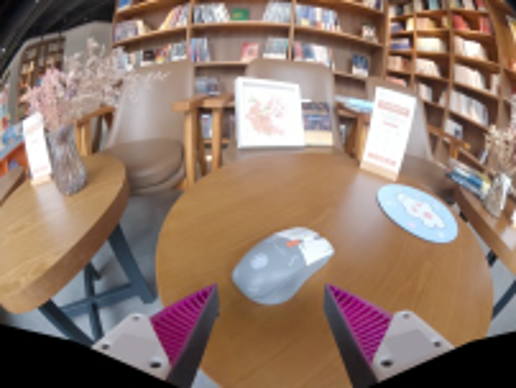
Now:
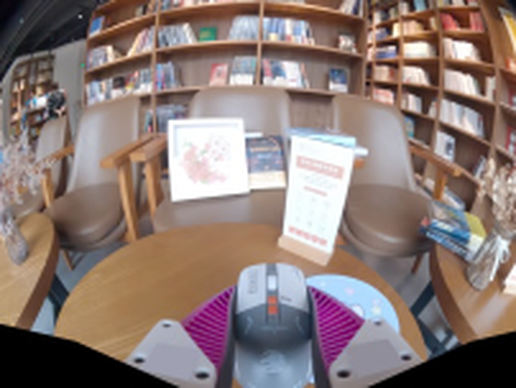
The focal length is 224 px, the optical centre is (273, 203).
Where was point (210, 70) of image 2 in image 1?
[242, 48]
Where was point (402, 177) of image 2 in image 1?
[421, 149]
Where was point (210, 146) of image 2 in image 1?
[272, 104]
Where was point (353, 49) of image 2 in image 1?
[374, 39]
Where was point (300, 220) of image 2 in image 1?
[377, 147]
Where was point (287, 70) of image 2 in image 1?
[316, 52]
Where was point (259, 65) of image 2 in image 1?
[291, 46]
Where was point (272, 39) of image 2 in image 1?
[303, 24]
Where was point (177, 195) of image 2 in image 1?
[244, 142]
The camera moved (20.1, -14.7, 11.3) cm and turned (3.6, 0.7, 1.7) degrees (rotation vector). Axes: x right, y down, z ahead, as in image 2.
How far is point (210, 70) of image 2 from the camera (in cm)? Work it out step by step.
Same point in image 1: (242, 48)
Lens distortion: too large to triangulate
Estimated depth: about 167.4 cm
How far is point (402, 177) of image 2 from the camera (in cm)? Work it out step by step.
Same point in image 1: (421, 149)
Lens distortion: too large to triangulate
Estimated depth: about 100.6 cm
